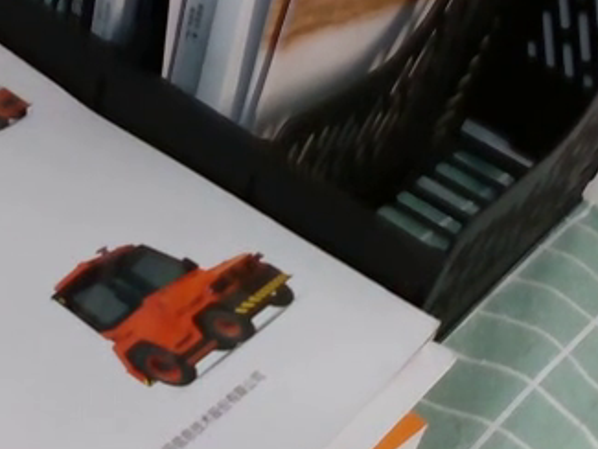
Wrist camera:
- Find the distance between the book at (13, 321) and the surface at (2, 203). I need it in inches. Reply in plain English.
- That's roughly 2.7 inches.
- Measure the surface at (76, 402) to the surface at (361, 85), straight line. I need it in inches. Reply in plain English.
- Roughly 8.7 inches.
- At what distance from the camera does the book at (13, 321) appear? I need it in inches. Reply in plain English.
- I'd estimate 14.8 inches.
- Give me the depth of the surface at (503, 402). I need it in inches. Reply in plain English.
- 19.8 inches from the camera.
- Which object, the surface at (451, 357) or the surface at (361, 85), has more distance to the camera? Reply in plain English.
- That's the surface at (361, 85).
